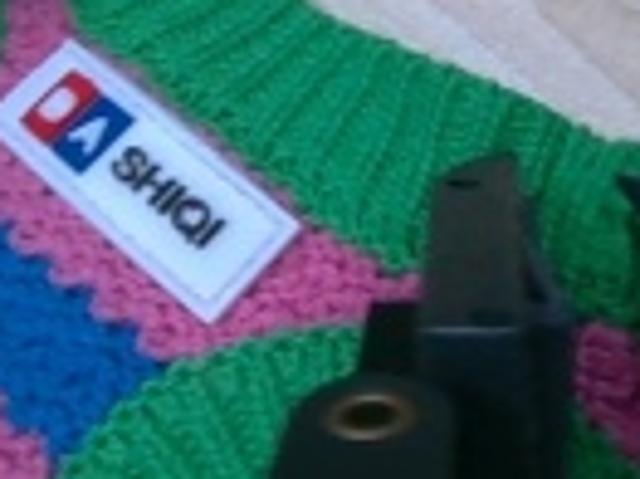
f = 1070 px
Please tell me the depth of pixel x=256, y=373 as seen from the camera. Use centimetres. 9.5 centimeters.
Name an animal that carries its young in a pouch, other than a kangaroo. A wombat
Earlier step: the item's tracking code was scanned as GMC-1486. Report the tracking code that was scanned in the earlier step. The tracking code scanned was GMC-1486.
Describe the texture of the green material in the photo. The green material has a ribbed, knitted texture.
Quick check: how far is the label near x=139, y=178 from pixel x=70, y=158 (centimetres)? Straight line: 0.8 centimeters.
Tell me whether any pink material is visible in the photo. Yes, there is pink material.
What is the Euclidean distance between pixel x=627, y=457 and pixel x=202, y=2 (centimetres)? Straight line: 6.6 centimeters.
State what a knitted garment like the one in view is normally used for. Wearing to keep warm
